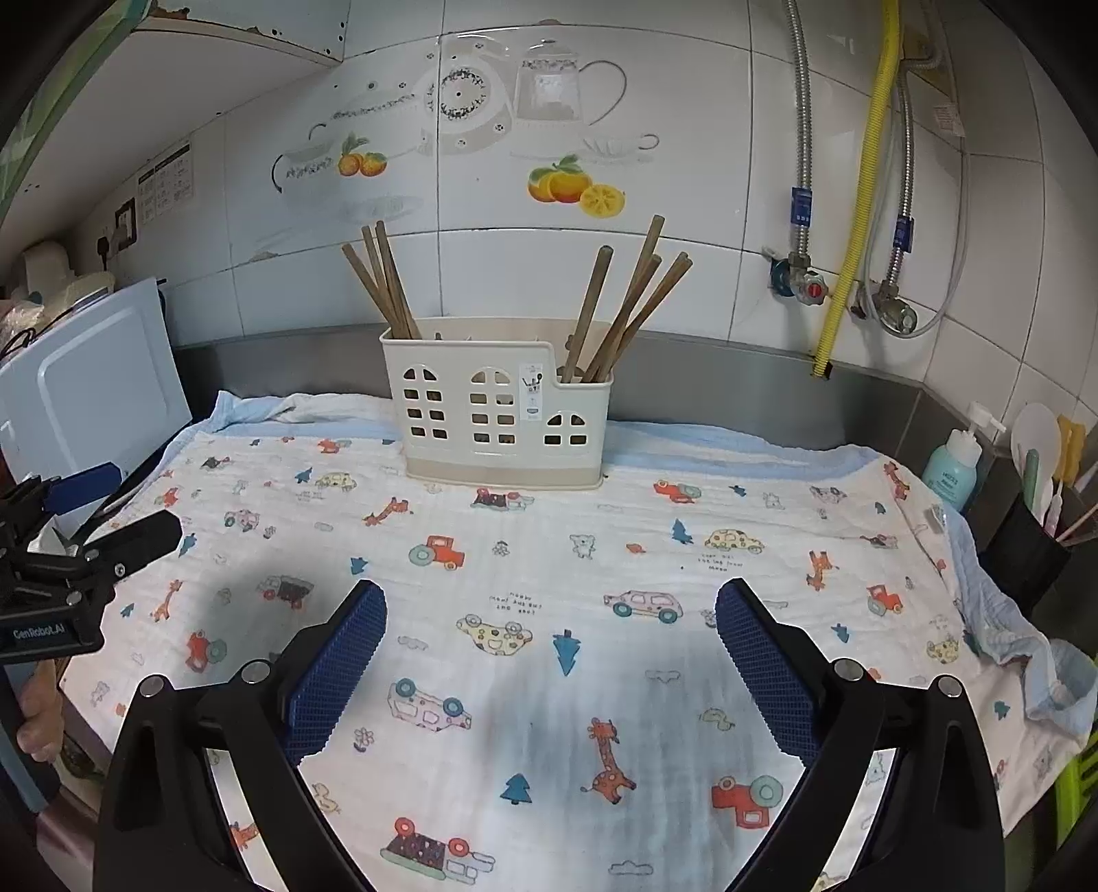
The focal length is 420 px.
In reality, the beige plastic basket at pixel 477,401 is 187 millimetres wide.
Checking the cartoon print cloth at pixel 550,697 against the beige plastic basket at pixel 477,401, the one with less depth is the cartoon print cloth.
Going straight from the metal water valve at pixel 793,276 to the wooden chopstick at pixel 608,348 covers 231 millimetres.
